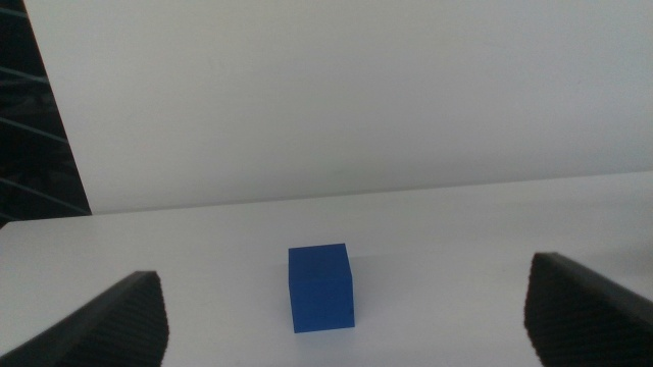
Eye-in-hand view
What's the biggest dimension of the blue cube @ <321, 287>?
approximately 0.068 m
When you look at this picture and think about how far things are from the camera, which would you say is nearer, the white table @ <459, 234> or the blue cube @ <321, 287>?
the blue cube
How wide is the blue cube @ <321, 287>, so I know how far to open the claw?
approximately 0.048 m
